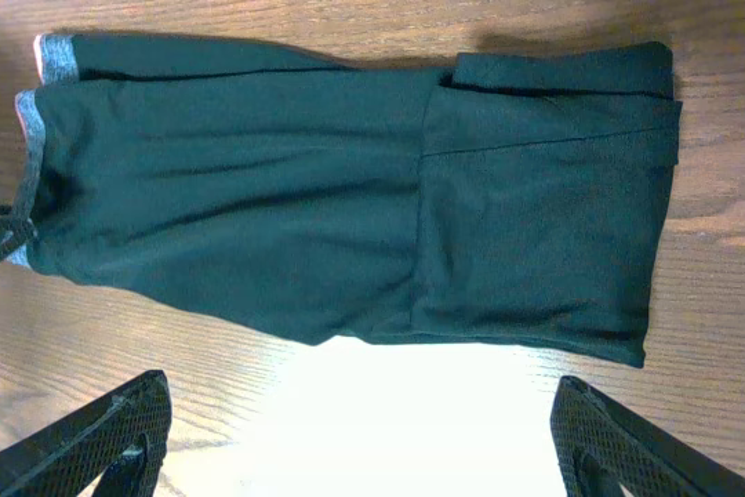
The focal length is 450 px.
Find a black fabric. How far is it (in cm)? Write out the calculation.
Position in the image: (312, 198)
Endpoints: (342, 334), (359, 70)
Apparent size = √((359 − 342)² + (334 − 70)²) = 265 px
Actual size ≈ 17.3 cm
Distance from the camera = focal length × actual size / apparent size = 450 × 17.3 / 265 = 29.4 cm
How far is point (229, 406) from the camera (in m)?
0.359
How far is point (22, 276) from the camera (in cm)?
43.1
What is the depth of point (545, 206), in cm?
25.4
